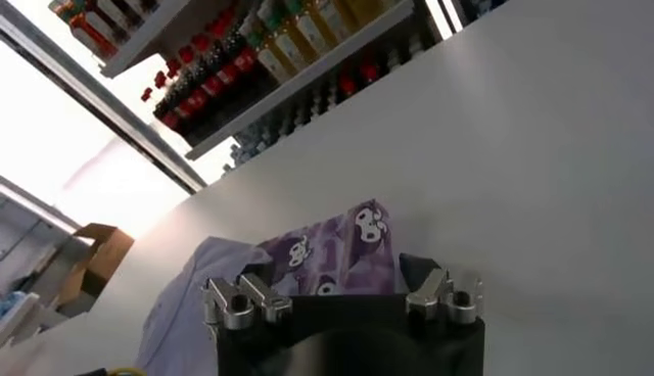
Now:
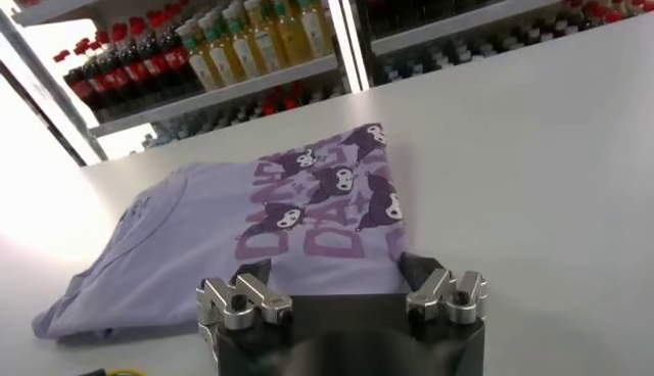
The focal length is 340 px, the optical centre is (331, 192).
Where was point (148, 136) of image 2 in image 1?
[234, 147]
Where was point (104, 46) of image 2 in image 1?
[179, 72]
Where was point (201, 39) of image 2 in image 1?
[263, 32]
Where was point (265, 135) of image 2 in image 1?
[393, 99]
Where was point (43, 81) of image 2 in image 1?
[134, 125]
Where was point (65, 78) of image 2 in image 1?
[155, 113]
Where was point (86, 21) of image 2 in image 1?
[155, 57]
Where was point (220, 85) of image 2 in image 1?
[292, 73]
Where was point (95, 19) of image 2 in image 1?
[162, 52]
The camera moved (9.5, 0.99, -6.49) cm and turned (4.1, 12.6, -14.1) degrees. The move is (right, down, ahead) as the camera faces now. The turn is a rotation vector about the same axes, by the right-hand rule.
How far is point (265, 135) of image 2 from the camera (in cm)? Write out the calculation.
Same point in image 1: (393, 99)
Lens distortion: small
With the camera's turn undone = (393, 99) rotated by (-4.1, -12.6, 14.1) degrees = (335, 134)
Disparity in x = 335 - 265 = 70 px
Pixels from centre = 335 - 331 = 4 px
Depth = (focal length * move right - pixels from centre * move ahead) / disparity = (340 * 9.5 - 4 * (-6.49)) / 70 = (3230 - (-25.96)) / 70 = 3255.96 / 70 = 46.5 cm
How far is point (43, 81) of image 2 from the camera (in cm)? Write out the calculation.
Same point in image 1: (134, 125)
Lens distortion: small
With the camera's turn undone = (134, 125) rotated by (-4.1, -12.6, 14.1) degrees = (48, 78)
Disparity in x = 48 - 43 = 5 px, too small to triangulate
Depth ≈ 173.0 cm
